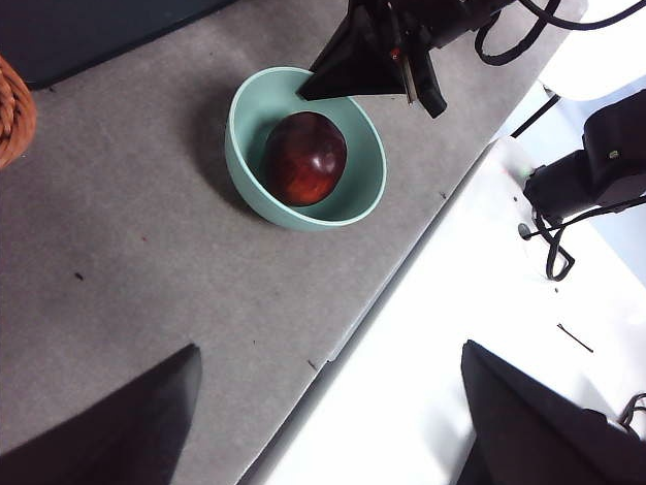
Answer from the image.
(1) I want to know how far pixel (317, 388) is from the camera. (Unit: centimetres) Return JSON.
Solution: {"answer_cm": 33.0}
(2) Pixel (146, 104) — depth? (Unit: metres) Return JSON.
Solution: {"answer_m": 0.329}
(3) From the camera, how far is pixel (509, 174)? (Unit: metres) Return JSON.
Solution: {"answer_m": 0.518}
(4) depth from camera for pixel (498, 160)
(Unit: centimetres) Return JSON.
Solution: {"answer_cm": 51.6}
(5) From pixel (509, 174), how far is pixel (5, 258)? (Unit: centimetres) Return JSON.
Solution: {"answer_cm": 46.6}
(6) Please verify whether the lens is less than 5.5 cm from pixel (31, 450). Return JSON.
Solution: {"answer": false}
